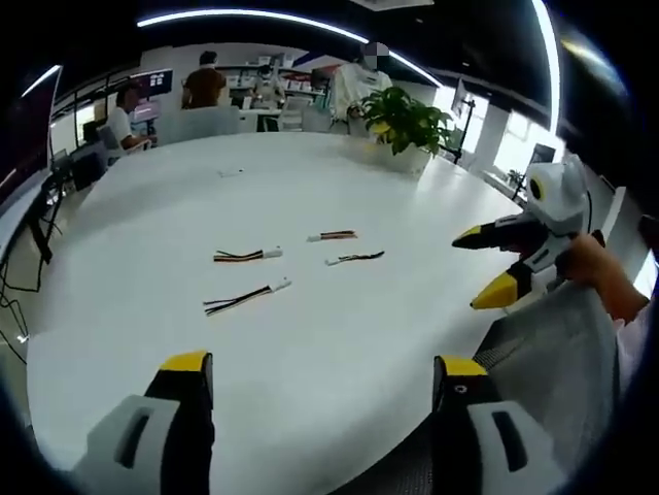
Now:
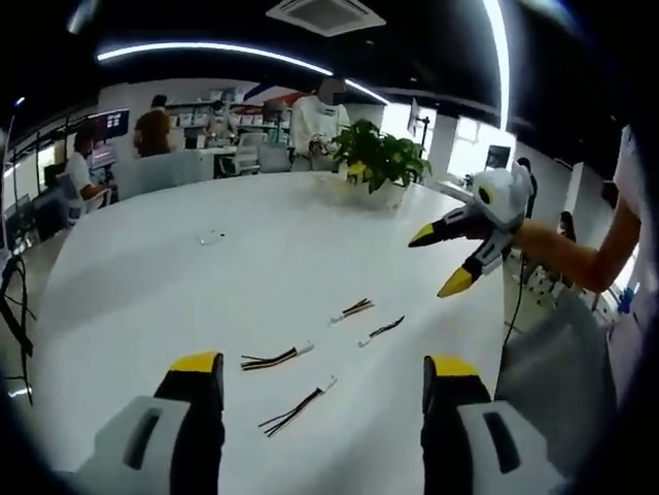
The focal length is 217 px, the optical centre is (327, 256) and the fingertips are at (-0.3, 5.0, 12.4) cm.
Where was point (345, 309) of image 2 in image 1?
[324, 232]
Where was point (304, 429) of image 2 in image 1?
[242, 316]
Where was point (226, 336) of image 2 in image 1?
[212, 237]
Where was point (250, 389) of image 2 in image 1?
[212, 275]
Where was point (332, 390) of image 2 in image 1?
[282, 291]
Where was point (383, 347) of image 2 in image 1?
[352, 271]
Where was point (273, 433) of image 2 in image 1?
[212, 313]
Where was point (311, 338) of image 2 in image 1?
[281, 245]
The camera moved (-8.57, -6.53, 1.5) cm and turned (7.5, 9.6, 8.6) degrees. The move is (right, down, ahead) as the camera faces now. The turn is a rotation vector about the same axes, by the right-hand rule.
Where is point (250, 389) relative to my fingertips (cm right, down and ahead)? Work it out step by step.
In image 1: (212, 275)
Lens distortion: large, but it has little effect on this depth
Corrected for the turn = (212, 275) rotated by (-7.5, -9.6, -8.6) degrees = (164, 331)
Shift in x = 164 - 250 = -86 px
Pixels from centre = 164 - 327 = -163 px
Depth = (focal length · move right - pixels from centre · move ahead) / shift = (217 · (-8.57) - (-163) · 1.5) / (-86) = (-1859.69 - (-244.5)) / (-86) = -1615.19 / (-86) = 18.8 cm
Right of the camera ≈ -8.1 cm
Down from the camera ≈ 14.0 cm
From the fingertips = (right, down, depth) - fingertips = (-8.1, 14.0, 18.8) - (-0.3, 5.0, 12.4) = (-7.8, 9.0, 6.4) cm
Between the fingers? no
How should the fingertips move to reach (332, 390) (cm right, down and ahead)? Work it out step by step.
In image 1: (282, 291)
Lens distortion: large, but it has little effect on this depth
Corrected for the turn = (282, 291) rotated by (-7.5, -9.6, -8.6) degrees = (249, 333)
Shift in x = 249 - 332 = -83 px
Pixels from centre = 249 - 327 = -78 px
Depth = (focal length · move right - pixels from centre · move ahead) / shift = (217 · (-8.57) - (-78) · 1.5) / (-83) = (-1859.69 - (-117)) / (-83) = -1742.69 / (-83) = 21.0 cm
Right of the camera ≈ 0.6 cm
Down from the camera ≈ 14.9 cm
From the fingertips = (right, down, depth) - fingertips = (0.6, 14.9, 21.0) - (-0.3, 5.0, 12.4) = (0.9, 9.9, 8.6) cm
Between the fingers? no
